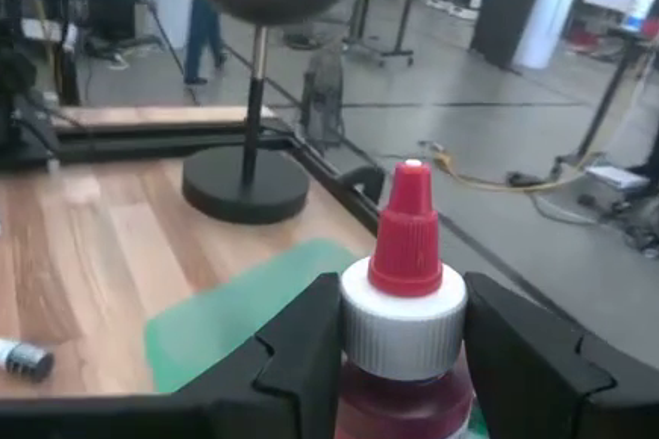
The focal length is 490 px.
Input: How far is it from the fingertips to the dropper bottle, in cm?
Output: About 2.0 centimetres.
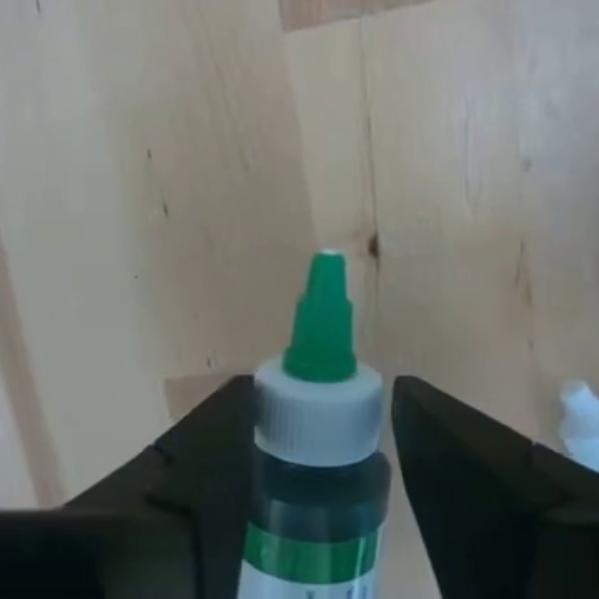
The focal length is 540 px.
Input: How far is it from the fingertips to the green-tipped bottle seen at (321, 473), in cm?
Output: About 1.6 centimetres.
